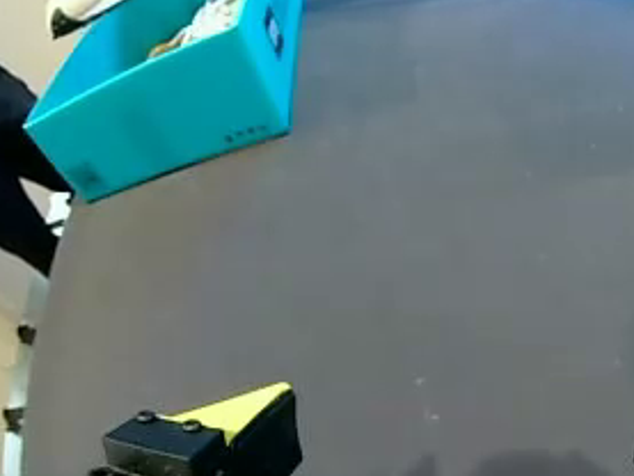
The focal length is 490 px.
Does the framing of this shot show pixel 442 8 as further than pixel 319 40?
No

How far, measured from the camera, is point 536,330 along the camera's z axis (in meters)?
0.30

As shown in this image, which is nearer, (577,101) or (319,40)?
(577,101)

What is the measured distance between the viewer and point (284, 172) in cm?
48.4

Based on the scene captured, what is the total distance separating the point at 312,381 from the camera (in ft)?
1.13

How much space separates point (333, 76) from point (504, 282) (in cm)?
34.0

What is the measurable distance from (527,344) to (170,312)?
309 mm

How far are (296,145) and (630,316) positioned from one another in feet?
1.18

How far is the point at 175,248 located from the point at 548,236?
352 mm

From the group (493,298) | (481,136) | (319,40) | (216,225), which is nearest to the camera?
(493,298)

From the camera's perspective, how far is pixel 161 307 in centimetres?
44.3

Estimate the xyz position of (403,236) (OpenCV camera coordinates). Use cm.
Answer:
(7.0, -0.1, 38.7)

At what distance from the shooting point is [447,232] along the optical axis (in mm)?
374

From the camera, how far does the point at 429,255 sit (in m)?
0.37

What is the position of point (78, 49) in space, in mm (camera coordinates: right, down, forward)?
(-363, -251, 603)

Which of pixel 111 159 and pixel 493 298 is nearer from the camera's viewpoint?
pixel 493 298

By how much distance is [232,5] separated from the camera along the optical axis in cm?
57.3

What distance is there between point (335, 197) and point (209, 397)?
0.675 feet

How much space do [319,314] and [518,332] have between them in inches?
5.96

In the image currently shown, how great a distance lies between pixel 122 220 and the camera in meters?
0.55

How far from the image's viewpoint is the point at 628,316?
277mm

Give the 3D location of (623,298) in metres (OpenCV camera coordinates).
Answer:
(0.209, 0.046, 0.286)

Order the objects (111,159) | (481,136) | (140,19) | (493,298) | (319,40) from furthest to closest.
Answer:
1. (140,19)
2. (319,40)
3. (111,159)
4. (481,136)
5. (493,298)
